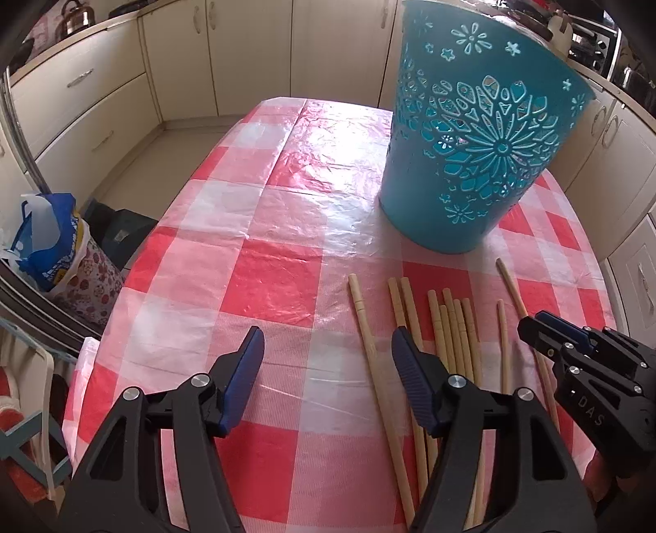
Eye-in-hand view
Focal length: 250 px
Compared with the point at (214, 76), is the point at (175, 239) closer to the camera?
yes
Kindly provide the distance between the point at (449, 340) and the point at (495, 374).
approximately 45 millimeters
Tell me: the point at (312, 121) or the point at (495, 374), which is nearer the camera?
the point at (495, 374)
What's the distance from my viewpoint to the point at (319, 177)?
approximately 211 millimeters
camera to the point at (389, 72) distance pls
approximately 740 millimeters
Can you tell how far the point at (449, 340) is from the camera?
approximately 140 millimeters
